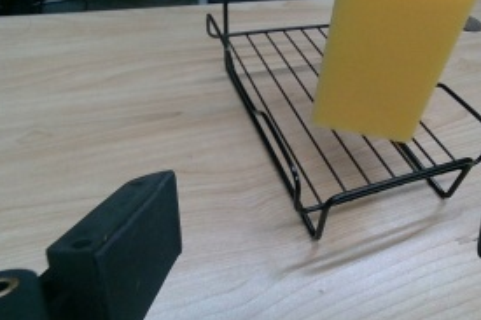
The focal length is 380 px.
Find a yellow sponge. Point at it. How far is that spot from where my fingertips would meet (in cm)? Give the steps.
Where the fingertips would meet: pixel (324, 195), depth: about 11.4 cm
Yellow sponge: pixel (394, 44), depth: about 20.8 cm
Ahead = object depth - fingertip depth = 20.8 - 11.4 = 9.4 cm
Right of the fingertips: about 4.6 cm
Down from the fingertips: about -7.6 cm
Total distance = sqrt(ahead^2 + right^2 + down^2) = sqrt(9.4^2 + 4.6^2 + (-7.6)^2) = 12.9 cm
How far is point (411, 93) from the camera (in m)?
0.228
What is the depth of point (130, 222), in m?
0.074
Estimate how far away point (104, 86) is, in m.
0.313
